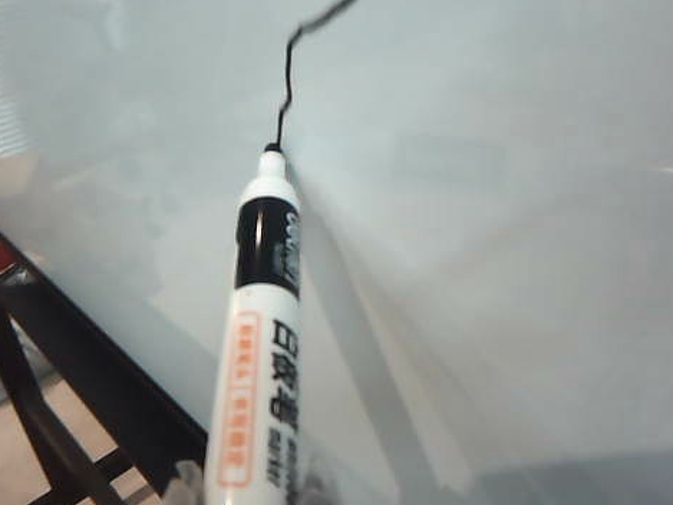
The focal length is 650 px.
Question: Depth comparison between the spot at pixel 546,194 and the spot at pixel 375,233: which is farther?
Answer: The spot at pixel 375,233

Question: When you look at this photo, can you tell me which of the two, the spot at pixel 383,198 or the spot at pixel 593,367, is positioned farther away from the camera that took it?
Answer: The spot at pixel 383,198

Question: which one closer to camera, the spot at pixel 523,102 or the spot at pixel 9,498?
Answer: The spot at pixel 523,102

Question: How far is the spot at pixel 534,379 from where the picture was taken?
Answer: 0.141 m

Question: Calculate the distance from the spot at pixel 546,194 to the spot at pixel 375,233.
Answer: 0.050 m

